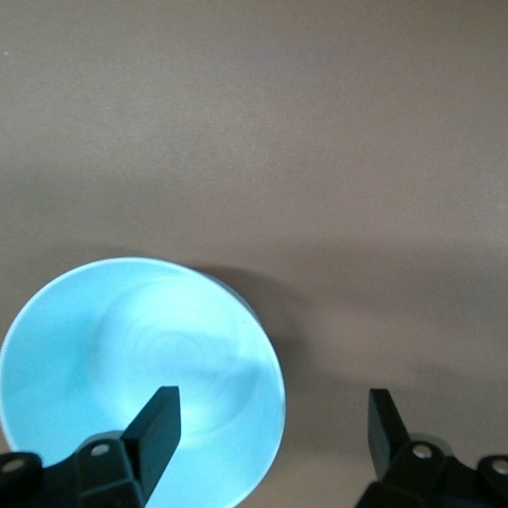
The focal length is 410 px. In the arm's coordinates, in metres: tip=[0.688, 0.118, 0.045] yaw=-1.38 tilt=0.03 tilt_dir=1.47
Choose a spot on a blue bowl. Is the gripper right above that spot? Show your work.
Blue bowl: at (132, 372)
Where the gripper would land: (279, 394)
Error right in the image ≈ -0.077 m
Error up in the image ≈ -0.002 m
Image right, in the arm's axes = (cos(yaw), sin(yaw)) = (cos(-1.38), sin(-1.38)) = (0.190, -0.982)
Image up, in the arm's axes = (-sin(yaw), cos(yaw)) = (0.982, 0.190)
Move = error right × image right + error up × image up = -0.077 × (0.190, -0.982) + (-0.002) × (0.982, 0.190) = (-0.017, 0.075) m
Goal = tip + move = (0.688, 0.118) + (-0.017, 0.075) = (0.671, 0.193) m
Distance to move = √((-0.017)² + 0.075²) = 0.077 m
Lined up (within 0.02 m)? 0.077 ≥ 0.02, so no
